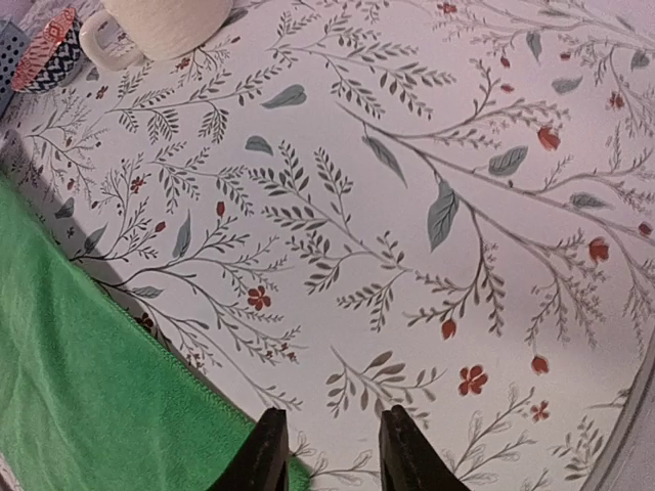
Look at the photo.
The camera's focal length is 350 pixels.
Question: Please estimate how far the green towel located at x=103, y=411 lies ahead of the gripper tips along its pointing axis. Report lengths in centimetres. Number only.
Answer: 7.0

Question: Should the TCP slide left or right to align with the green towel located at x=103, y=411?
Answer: left

